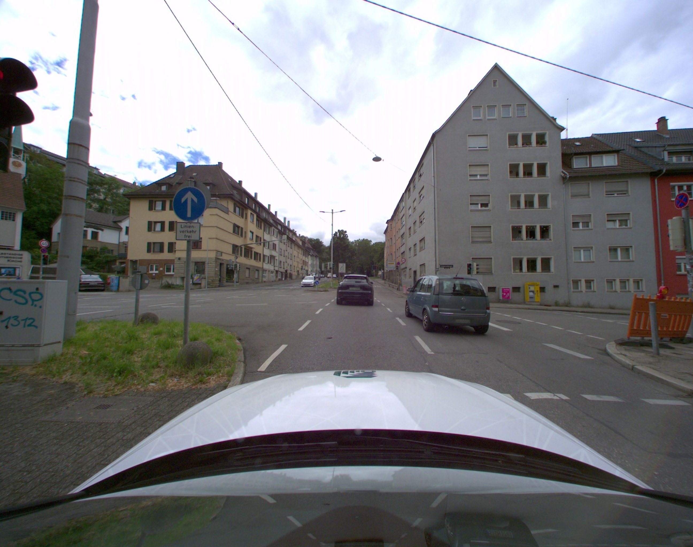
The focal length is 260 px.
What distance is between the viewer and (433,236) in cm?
2360

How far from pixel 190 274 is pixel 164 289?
3.09 meters

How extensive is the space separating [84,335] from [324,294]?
711 inches

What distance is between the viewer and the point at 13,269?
2395 centimetres

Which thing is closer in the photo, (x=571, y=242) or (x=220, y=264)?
(x=571, y=242)

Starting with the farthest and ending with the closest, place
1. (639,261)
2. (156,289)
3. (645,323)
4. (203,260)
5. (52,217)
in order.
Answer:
1. (52,217)
2. (203,260)
3. (156,289)
4. (639,261)
5. (645,323)

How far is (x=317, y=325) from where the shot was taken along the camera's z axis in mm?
7638

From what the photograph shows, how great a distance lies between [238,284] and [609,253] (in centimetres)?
4236

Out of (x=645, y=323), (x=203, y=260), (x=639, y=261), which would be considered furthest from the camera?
(x=203, y=260)

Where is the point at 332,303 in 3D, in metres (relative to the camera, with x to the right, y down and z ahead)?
(-1.02, 1.69, 14.18)

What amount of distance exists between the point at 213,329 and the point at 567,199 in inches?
1087

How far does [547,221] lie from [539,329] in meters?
18.4

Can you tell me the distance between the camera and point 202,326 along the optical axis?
6606 mm

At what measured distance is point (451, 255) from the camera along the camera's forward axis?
2207 cm

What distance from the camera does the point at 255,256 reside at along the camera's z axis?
149 ft

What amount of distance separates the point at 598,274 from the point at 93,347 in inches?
1176

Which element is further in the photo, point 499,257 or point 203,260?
point 203,260

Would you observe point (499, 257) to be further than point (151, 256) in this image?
No

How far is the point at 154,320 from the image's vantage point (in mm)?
6606

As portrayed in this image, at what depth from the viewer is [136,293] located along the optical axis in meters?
6.39

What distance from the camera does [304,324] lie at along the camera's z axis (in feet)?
25.4

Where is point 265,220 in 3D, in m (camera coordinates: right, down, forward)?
(-16.21, -9.61, 49.11)

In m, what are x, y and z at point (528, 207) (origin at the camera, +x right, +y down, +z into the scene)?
(16.03, -5.75, 23.40)
